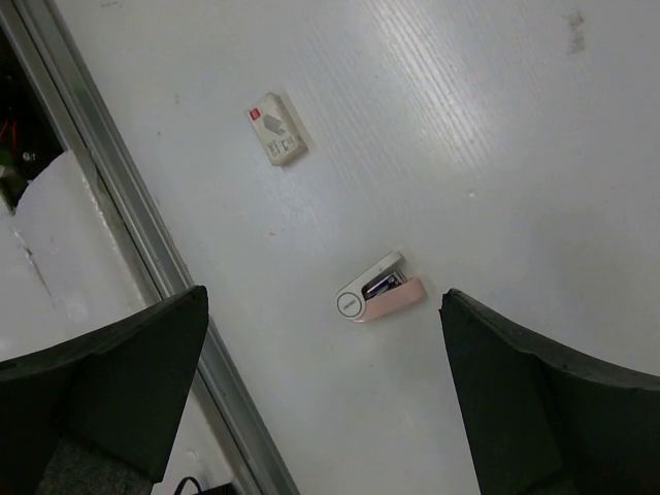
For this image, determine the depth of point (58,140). 45.6 cm, roughly.
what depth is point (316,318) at Approximately 36.5 cm.
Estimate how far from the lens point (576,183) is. Approximately 27.6 cm.
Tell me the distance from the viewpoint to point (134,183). That's 42.8 cm.
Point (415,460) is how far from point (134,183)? Close to 38.8 cm.
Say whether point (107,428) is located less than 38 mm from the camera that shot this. No
